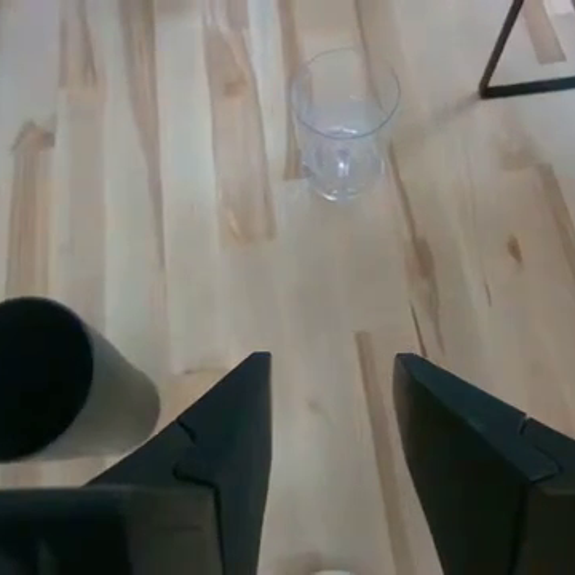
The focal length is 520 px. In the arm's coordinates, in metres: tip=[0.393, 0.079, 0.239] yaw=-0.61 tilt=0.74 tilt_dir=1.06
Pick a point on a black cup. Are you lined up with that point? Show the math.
Black cup: at (29, 384)
Where the gripper would land if lowered straight down: (346, 457)
Error right in the image ≈ -0.178 m
Error up in the image ≈ 0.033 m
Image right, in the arm's axes = (cos(yaw), sin(yaw)) = (cos(-0.61), sin(-0.61)) = (0.820, -0.573)
Image up, in the arm's axes = (-sin(yaw), cos(yaw)) = (0.573, 0.820)
Move = error right × image right + error up × image up = -0.178 × (0.820, -0.573) + 0.033 × (0.573, 0.820) = (-0.127, 0.129) m
Goal = tip + move = (0.393, 0.079) + (-0.127, 0.129) = (0.266, 0.208) m
Length of the move = √((-0.127)² + 0.129²) = 0.181 m
Lined up (within 0.02 m)? 0.181 ≥ 0.02, so no
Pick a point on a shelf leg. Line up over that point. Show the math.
Shelf leg: at (545, 87)
Where the gripper would land if lowered straight down: (346, 457)
Error right in the image ≈ 0.175 m
Error up in the image ≈ 0.294 m
Image right, in the arm's axes = (cos(yaw), sin(yaw)) = (cos(-0.61), sin(-0.61)) = (0.820, -0.573)
Image up, in the arm's axes = (-sin(yaw), cos(yaw)) = (0.573, 0.820)
Move = error right × image right + error up × image up = 0.175 × (0.820, -0.573) + 0.294 × (0.573, 0.820) = (0.312, 0.141) m
Goal = tip + move = (0.393, 0.079) + (0.312, 0.141) = (0.705, 0.220) m
Length of the move = √(0.312² + 0.141²) = 0.342 m
Lined up before the move (within 0.02 m)? 0.342 ≥ 0.02, so no
